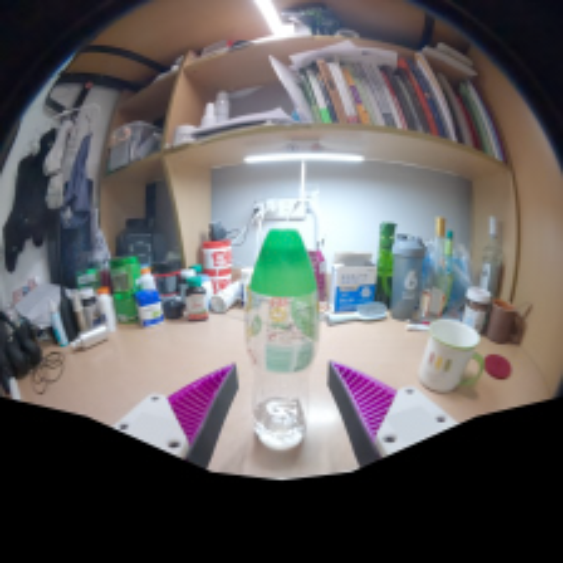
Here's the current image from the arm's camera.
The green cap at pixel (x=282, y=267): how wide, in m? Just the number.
0.041
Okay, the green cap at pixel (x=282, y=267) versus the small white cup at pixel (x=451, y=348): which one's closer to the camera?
green cap
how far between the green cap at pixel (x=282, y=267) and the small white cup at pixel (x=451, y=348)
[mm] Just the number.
266
